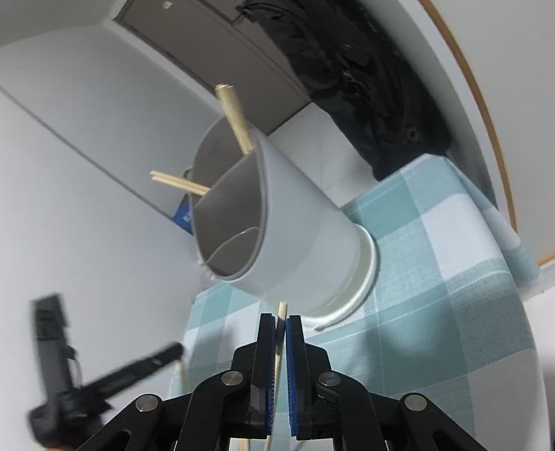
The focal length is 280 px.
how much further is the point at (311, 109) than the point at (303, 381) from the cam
Relative to the point at (303, 381), the point at (311, 109) is further back by 2.12 m.
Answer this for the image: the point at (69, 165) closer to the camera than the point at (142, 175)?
yep
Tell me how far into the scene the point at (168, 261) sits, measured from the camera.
The image puts the point at (168, 261) at a depth of 1.35 m.
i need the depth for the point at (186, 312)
The camera is separated from the point at (186, 312) by 1.28 m.
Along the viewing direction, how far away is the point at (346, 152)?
The depth at the point at (346, 152) is 1.31 m.
